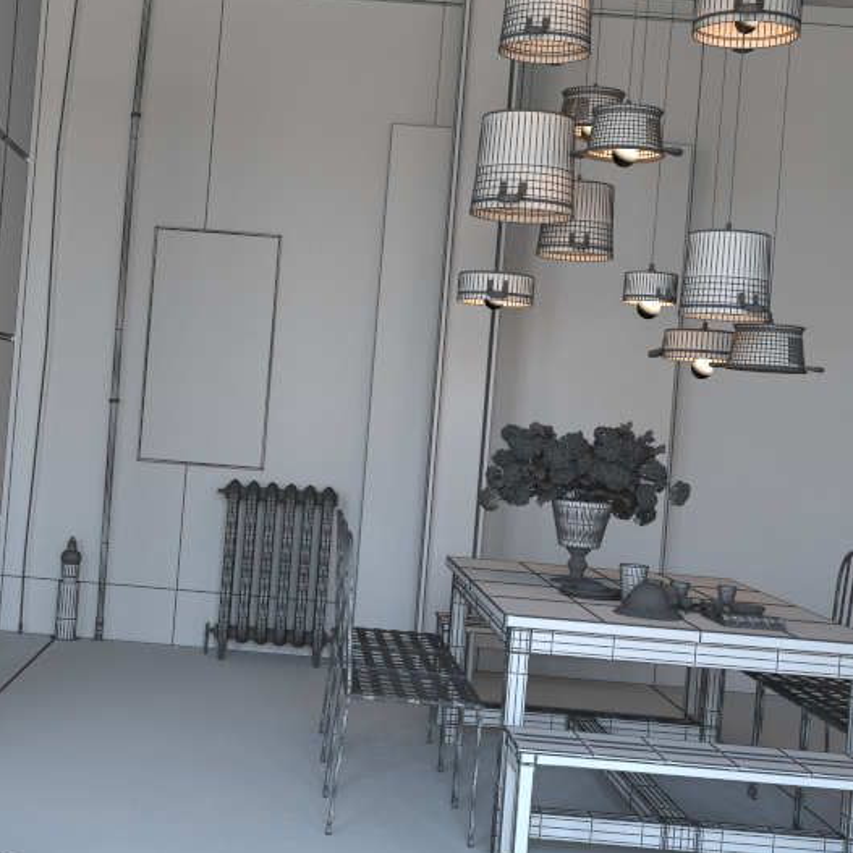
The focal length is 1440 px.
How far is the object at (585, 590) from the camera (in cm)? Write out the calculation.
Endpoints: (559, 588), (619, 593)
Actual span: about 22.2 cm
Apparent span = sqrt((619 - 559)^2 + (593 - 588)^2) = 60 px
Depth = focal length * actual span / apparent span = 1440 * 22.2 / 60 = 532.8 cm
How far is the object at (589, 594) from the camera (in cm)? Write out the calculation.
Endpoints: (561, 591), (619, 596)
Actual span: about 21.5 cm
Apparent span = sqrt((619 - 561)^2 + (596 - 591)^2) = 58 px
Depth = focal length * actual span / apparent span = 1440 * 21.5 / 58 = 533.8 cm
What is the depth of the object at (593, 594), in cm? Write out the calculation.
Endpoints: (561, 591), (619, 595)
Actual span: about 21.4 cm
Apparent span = sqrt((619 - 561)^2 + (595 - 591)^2) = 58 px
Depth = focal length * actual span / apparent span = 1440 * 21.4 / 58 = 531.3 cm
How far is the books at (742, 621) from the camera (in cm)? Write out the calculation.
Endpoints: (700, 615), (785, 626)
Actual span: about 28.9 cm
Apparent span = sqrt((785 - 700)^2 + (626 - 615)^2) = 86 px
Depth = focal length * actual span / apparent span = 1440 * 28.9 / 86 = 483.9 cm
